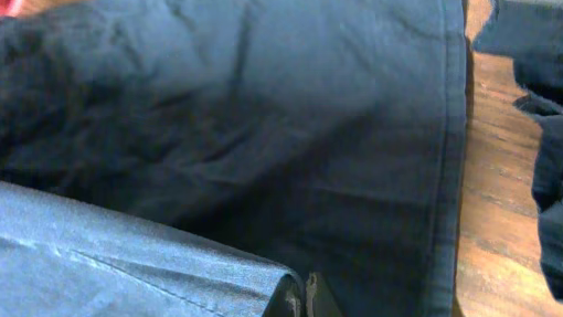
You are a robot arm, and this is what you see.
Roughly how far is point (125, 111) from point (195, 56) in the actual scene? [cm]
Approx. 8.3 centimetres
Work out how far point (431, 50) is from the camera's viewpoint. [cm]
Approx. 22.4 centimetres
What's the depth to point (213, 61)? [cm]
Approx. 29.4 centimetres
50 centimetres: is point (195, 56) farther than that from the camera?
No
